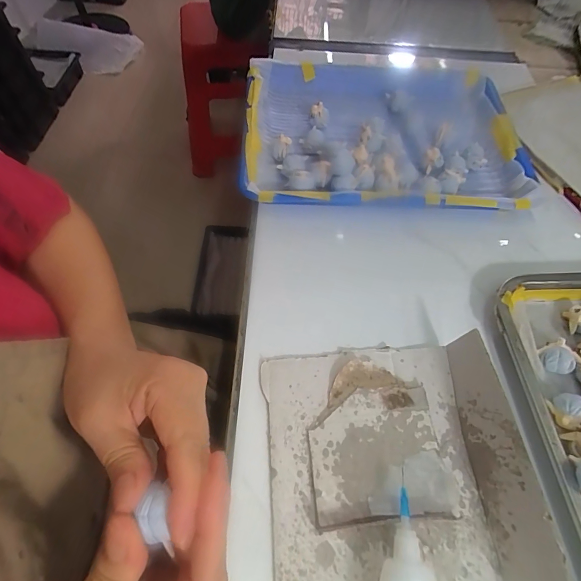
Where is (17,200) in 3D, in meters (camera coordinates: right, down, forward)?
(-0.203, -0.067, 0.268)

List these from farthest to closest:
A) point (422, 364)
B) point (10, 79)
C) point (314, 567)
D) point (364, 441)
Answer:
point (10, 79)
point (422, 364)
point (364, 441)
point (314, 567)

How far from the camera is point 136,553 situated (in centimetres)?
15.9

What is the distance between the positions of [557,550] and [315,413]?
0.169 metres

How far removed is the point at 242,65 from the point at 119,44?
1019mm

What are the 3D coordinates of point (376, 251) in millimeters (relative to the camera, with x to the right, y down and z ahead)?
(98, -45, 410)

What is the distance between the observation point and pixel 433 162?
16.42 inches

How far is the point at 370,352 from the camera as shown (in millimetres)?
322

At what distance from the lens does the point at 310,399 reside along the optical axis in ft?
0.977

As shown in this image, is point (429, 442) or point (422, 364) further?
point (422, 364)

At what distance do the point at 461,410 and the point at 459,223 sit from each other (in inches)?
7.67

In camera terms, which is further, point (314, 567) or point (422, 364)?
point (422, 364)

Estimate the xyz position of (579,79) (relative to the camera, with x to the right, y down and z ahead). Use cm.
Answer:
(44.0, -32.1, 54.7)

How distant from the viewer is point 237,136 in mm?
1517

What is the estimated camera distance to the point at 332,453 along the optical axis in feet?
0.908

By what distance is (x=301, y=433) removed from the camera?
28.5 centimetres

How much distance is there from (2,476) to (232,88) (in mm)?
1489

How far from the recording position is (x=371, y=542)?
0.253 m

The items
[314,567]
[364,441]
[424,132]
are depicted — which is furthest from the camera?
[424,132]

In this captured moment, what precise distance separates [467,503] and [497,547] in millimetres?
29

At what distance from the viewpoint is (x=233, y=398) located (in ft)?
1.013

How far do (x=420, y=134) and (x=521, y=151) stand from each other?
0.389 feet

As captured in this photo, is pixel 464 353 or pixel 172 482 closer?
pixel 172 482
